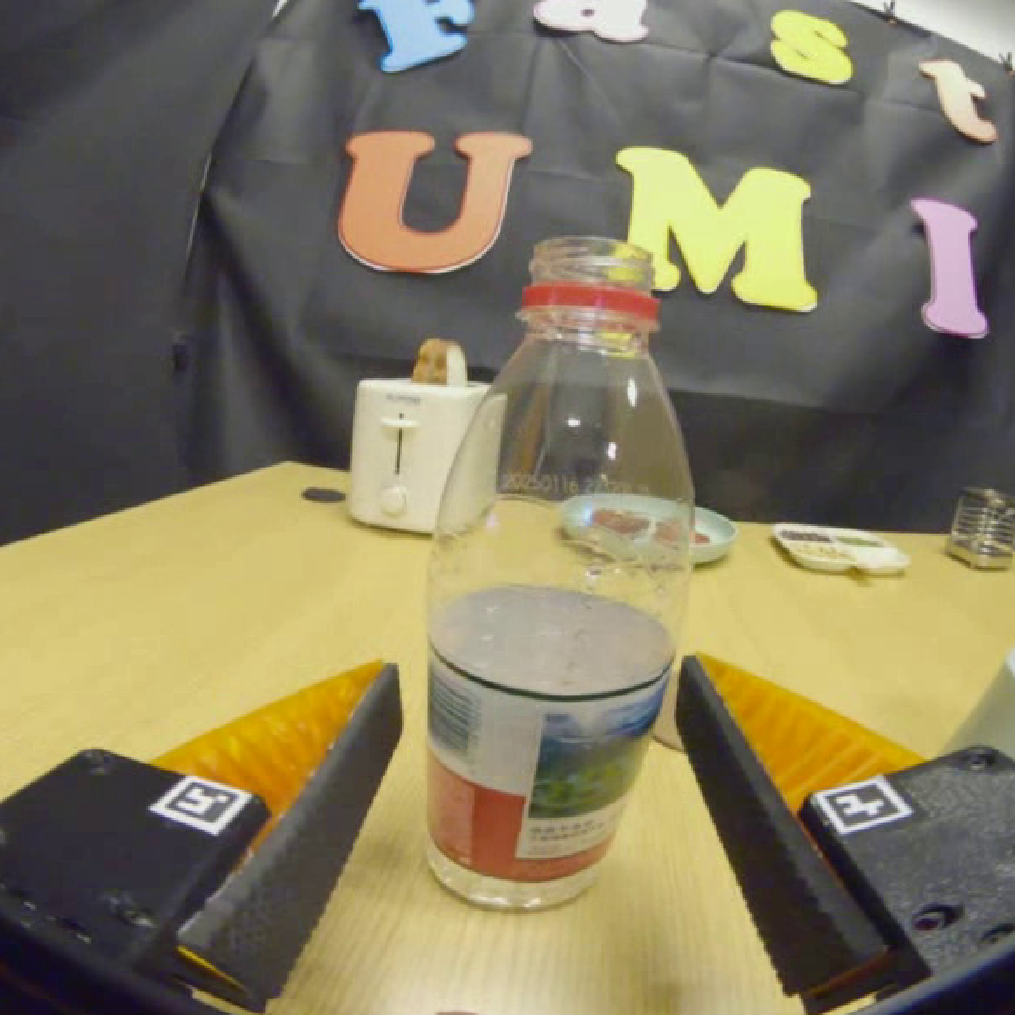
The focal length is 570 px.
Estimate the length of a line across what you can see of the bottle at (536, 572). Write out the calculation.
Actual span ≈ 5.8 cm
Edge pixels: (431, 558), (686, 592)
Span in pixels = √((686 − 431)² + (592 − 558)²) = 257 px
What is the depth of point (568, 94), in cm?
82.2
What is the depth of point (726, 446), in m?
0.83
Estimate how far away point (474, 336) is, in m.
0.83
